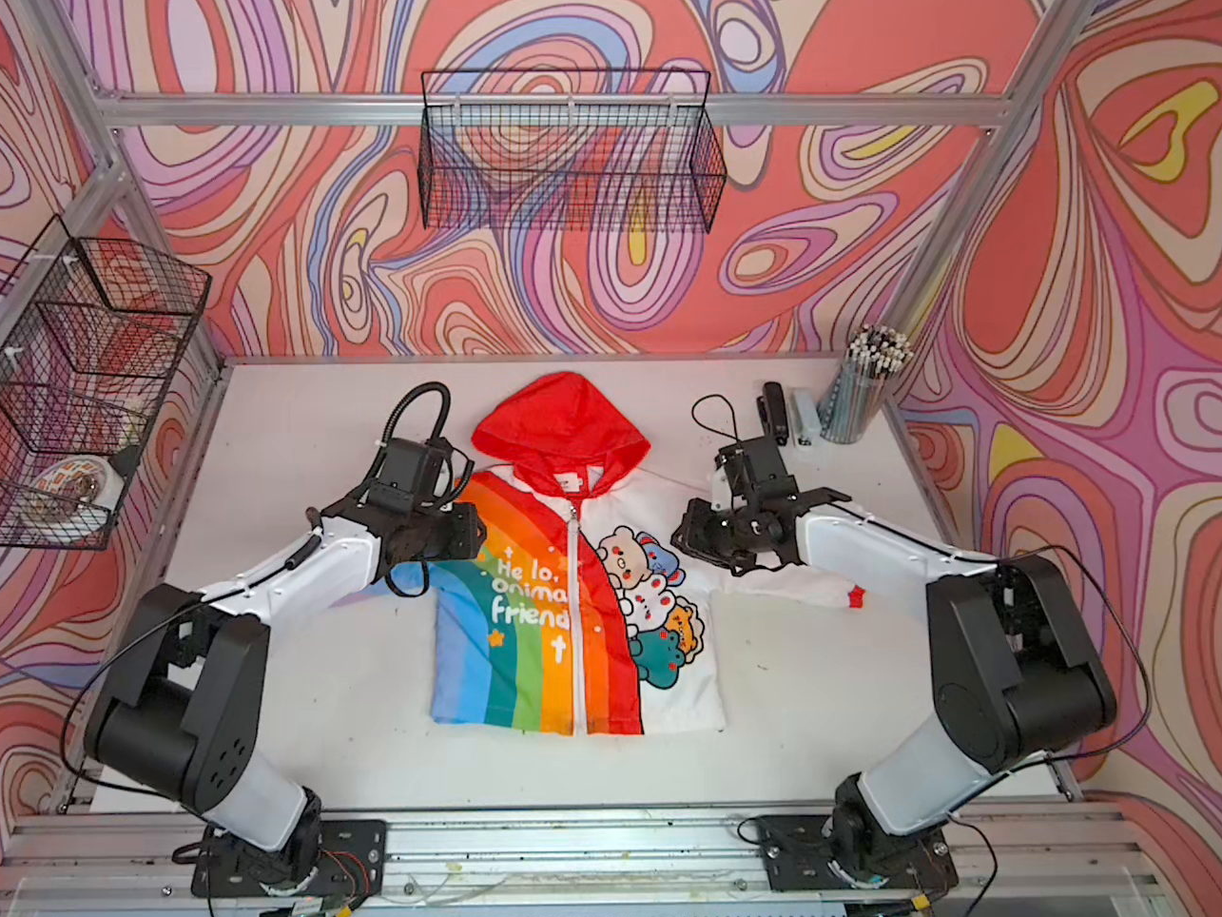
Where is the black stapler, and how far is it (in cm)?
(774, 416), 110.1 cm
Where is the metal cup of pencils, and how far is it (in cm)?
(850, 401), 104.6 cm
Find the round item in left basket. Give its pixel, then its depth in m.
(69, 487), 0.748 m
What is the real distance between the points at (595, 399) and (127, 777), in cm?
83.4
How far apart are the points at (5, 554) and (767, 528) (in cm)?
82.2
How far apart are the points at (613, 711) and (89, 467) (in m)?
0.657
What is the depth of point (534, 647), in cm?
88.7
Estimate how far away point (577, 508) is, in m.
1.007
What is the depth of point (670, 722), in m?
0.831
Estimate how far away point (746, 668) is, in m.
0.888
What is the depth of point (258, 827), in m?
0.592
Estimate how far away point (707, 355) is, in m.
1.260
